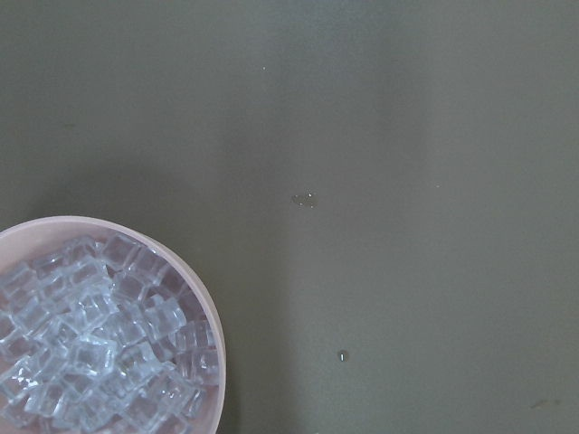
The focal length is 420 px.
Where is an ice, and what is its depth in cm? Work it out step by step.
Position in the image: (166, 318)
Endpoints: (149, 325), (181, 311)
Span in pixels = sqrt((181 - 149)**2 + (325 - 311)**2) = 35 px
Real span ~ 2.5 cm
Depth = focal length * real span / span in pixels = 420 * 2.5 / 35 = 30.0 cm
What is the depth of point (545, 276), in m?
0.342
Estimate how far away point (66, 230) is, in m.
0.292
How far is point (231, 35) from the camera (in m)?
0.356
